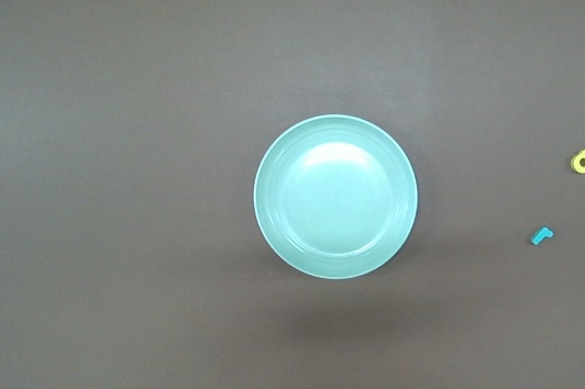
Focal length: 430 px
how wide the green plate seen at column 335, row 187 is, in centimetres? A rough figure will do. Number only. 20
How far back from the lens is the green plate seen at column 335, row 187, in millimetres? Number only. 531
